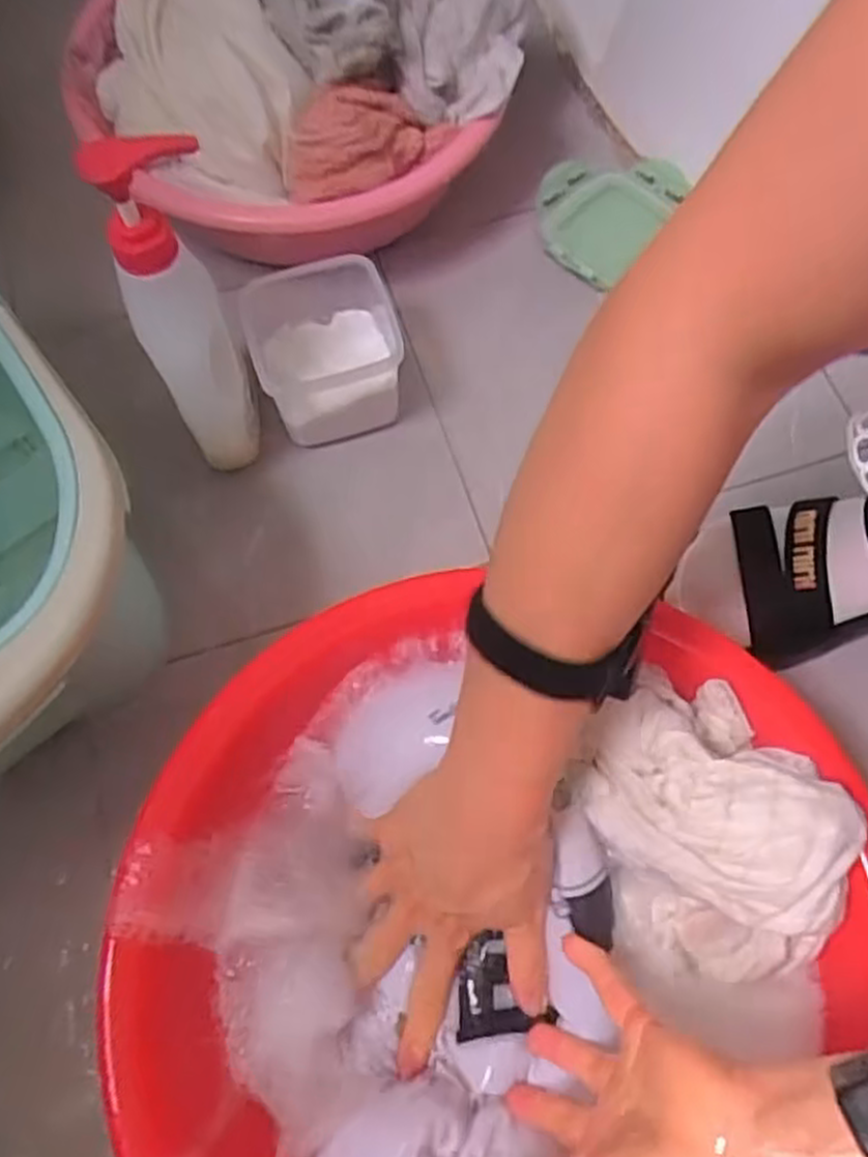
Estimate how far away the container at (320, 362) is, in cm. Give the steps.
Edge pixels: (301, 266), (354, 437)
Physical span: about 13.2 cm
Apparent span = sqrt((354 - 301)^2 + (437 - 266)^2) = 179 px
Focal length: about 830 px
Distance = focal length * physical span / apparent span = 830 * 13.2 / 179 = 61.2 cm
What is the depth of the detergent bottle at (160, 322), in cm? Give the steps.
Edge pixels: (137, 136), (215, 468)
Physical span: about 20.7 cm
Apparent span = sqrt((215 - 137)^2 + (468 - 136)^2) = 341 px
Distance = focal length * physical span / apparent span = 830 * 20.7 / 341 = 50.4 cm
